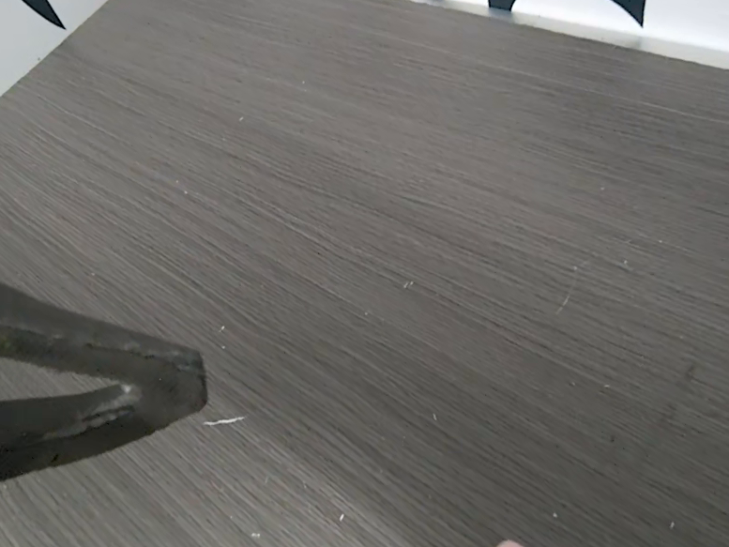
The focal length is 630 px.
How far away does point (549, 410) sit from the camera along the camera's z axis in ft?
0.977

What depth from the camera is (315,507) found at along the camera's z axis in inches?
11.69

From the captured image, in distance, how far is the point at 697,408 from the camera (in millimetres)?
284

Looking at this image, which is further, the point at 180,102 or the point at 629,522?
the point at 180,102

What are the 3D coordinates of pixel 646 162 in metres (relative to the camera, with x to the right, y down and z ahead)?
(0.157, -0.058, 0.364)

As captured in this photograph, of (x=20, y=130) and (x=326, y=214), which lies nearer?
(x=326, y=214)

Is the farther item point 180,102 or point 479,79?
point 180,102

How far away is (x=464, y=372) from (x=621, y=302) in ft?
0.274

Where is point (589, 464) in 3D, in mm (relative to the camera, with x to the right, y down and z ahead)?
(96, 77, 281)

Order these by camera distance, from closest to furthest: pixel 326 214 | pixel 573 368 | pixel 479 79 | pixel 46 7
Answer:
pixel 573 368, pixel 326 214, pixel 479 79, pixel 46 7

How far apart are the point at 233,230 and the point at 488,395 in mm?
198

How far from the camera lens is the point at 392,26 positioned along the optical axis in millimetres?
495

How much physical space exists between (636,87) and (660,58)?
2.6 centimetres

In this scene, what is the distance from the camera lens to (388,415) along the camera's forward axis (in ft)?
1.030

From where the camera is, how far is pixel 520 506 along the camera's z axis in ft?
0.911

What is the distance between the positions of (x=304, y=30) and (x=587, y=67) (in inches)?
9.16

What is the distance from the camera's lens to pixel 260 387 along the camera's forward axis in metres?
0.340

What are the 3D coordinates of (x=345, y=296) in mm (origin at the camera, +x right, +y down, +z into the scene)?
(-13, 12, 361)

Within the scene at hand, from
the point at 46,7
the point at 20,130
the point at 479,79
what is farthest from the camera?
the point at 46,7

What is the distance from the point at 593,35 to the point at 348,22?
0.189 meters

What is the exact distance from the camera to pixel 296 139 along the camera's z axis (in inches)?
17.66

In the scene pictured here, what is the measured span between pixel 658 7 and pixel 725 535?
0.313 meters

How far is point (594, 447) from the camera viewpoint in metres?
0.284
